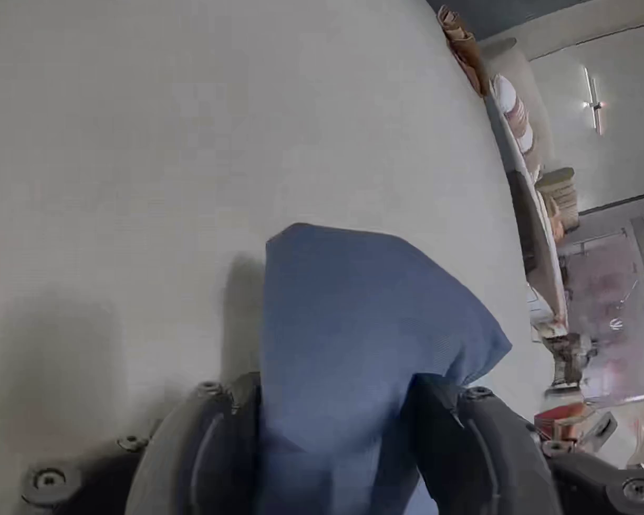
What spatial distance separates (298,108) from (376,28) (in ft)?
0.86

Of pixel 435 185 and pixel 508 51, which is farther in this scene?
pixel 508 51

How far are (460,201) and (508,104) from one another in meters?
2.67

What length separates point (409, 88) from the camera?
33.3cm

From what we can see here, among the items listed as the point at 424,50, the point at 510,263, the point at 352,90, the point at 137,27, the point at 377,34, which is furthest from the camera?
the point at 510,263

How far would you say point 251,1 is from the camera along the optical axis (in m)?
0.16

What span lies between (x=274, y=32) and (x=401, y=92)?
190mm

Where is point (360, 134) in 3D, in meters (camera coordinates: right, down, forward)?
(0.029, -0.097, 0.220)

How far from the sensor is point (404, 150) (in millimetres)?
271

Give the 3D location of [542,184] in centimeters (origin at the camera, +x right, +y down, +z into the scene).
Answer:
(334.2, -112.0, 362.5)

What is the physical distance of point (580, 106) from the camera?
7.677ft

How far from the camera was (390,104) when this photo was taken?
10.83 inches

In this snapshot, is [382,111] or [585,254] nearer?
[382,111]

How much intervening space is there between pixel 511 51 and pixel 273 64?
3.09 meters

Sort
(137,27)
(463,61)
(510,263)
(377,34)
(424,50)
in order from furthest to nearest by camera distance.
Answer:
(463,61) > (510,263) > (424,50) > (377,34) > (137,27)

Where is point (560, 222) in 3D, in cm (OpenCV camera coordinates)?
(430.0, -61.5, 424.3)

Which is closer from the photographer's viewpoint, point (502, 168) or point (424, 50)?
point (424, 50)

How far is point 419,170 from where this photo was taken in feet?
0.95

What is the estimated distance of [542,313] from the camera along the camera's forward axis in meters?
2.27

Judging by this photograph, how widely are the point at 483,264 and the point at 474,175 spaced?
0.18 metres

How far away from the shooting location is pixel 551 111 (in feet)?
8.42

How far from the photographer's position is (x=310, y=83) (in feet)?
0.61

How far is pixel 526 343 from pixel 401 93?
609 mm
